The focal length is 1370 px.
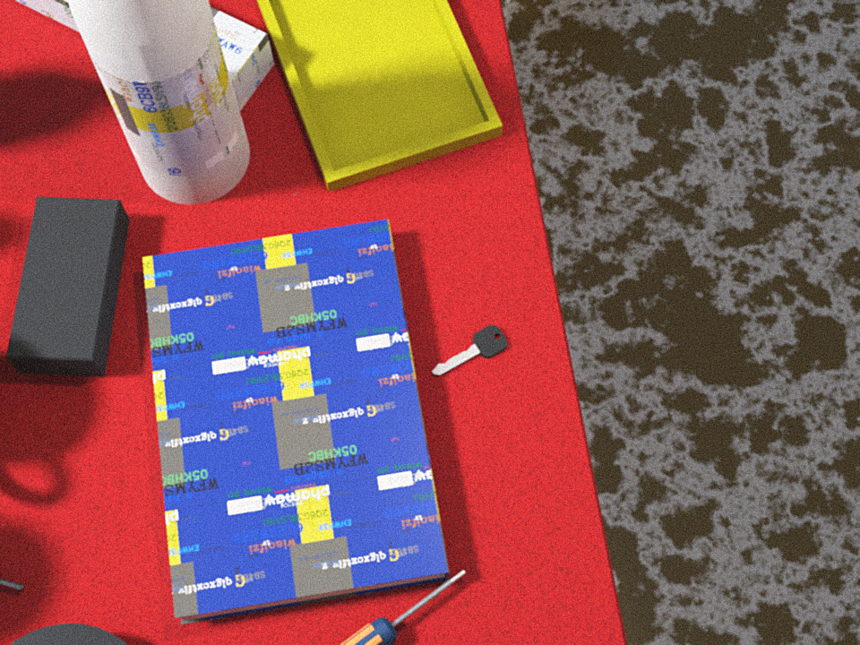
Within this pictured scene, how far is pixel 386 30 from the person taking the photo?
979 mm

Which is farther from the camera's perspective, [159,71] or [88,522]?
[88,522]

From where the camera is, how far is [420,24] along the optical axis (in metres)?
0.980

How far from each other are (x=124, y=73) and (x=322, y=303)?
0.628 feet

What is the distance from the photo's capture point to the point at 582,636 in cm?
81.0

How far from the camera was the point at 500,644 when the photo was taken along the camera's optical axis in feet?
2.654

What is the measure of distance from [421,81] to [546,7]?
1.127 meters

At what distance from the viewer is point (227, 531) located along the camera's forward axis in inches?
32.21

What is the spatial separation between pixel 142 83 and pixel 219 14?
0.170 m

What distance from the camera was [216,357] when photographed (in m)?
0.863

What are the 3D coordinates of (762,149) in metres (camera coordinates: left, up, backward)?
(-0.470, 0.245, -1.929)

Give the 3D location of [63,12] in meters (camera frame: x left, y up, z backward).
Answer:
(0.262, 0.221, -0.974)

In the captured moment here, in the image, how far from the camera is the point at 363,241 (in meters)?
0.893

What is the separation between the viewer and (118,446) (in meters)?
0.863

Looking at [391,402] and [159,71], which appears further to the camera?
[391,402]

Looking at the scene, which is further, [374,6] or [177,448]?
[374,6]

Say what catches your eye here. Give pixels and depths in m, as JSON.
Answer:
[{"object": "book", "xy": [289, 424], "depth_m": 0.844}]

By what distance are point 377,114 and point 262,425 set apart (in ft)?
0.803
